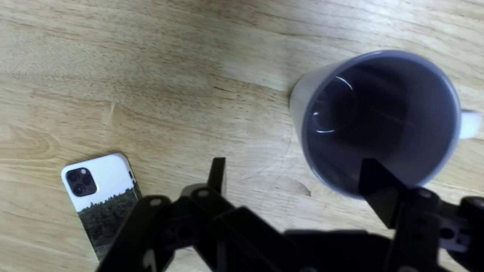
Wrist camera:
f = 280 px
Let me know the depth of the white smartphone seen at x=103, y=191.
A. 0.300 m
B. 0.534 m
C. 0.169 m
A.
